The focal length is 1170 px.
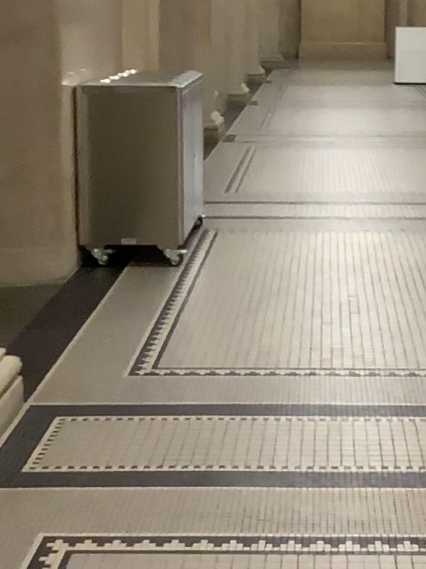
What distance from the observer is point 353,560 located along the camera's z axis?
321 centimetres

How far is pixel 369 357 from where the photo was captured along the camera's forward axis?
483 centimetres

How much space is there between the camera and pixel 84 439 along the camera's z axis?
13.4 feet

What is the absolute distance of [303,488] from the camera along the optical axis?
143 inches

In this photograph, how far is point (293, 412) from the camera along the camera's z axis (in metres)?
4.27
